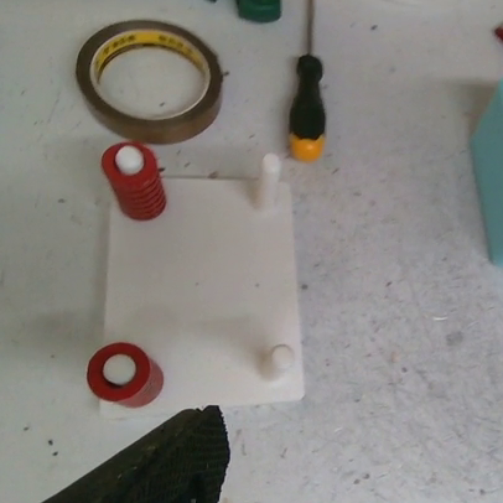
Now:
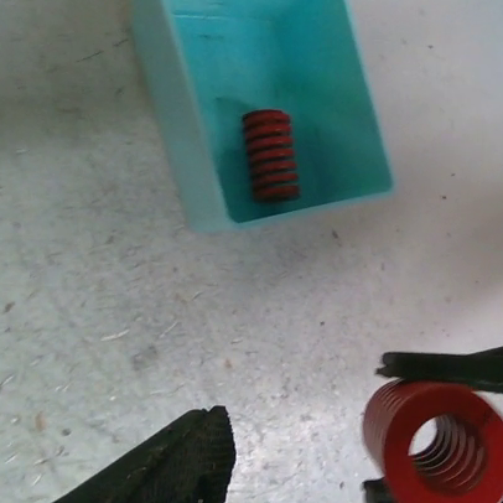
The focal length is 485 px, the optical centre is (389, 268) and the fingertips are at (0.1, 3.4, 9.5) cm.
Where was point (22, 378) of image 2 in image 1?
[388, 327]
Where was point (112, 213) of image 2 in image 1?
[447, 244]
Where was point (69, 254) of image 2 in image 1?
[422, 262]
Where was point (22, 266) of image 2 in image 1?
[398, 263]
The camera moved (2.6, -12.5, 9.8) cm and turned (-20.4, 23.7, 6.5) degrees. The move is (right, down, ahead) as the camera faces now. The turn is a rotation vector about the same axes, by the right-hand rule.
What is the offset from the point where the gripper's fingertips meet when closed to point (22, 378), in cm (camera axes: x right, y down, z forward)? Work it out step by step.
In image 1: (388, 327)
Lens distortion: small
Without the rotation = (388, 327) rotated by (20.4, -23.7, -6.5) degrees = (168, 159)
Shift in y = 159 - 378 = -219 px
Pixels from centre = 159 - 268 = -109 px
Depth = (focal length * move down - pixels from centre * move ahead) / shift = (485 * (-12.5) - (-109) * 9.8) / (-219) = (-6062.5 - (-1068.2)) / (-219) = -4994.3 / (-219) = 22.8 cm
Right of the camera ≈ -17.5 cm
Down from the camera ≈ 5.2 cm
From the fingertips = (right, down, depth) - fingertips = (-17.5, 5.2, 22.8) - (0.1, 3.4, 9.5) = (-17.6, 1.8, 13.3) cm
If I closed now, would that point be between the fingertips? no
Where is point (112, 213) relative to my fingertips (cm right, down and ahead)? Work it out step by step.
In image 1: (447, 244)
Lens distortion: small
Without the rotation = (447, 244) rotated by (20.4, -23.7, -6.5) degrees = (221, 58)
Shift in y = 58 - 213 = -155 px
Pixels from centre = 58 - 268 = -210 px
Depth = (focal length * move down - pixels from centre * move ahead) / shift = (485 * (-12.5) - (-210) * 9.8) / (-155) = (-6062.5 - (-2058)) / (-155) = -4004.5 / (-155) = 25.8 cm
Right of the camera ≈ -14.9 cm
Down from the camera ≈ -3.0 cm
From the fingertips = (right, down, depth) - fingertips = (-14.9, -3.0, 25.8) - (0.1, 3.4, 9.5) = (-15.0, -6.4, 16.3) cm
If I closed now, would that point be between the fingertips? no
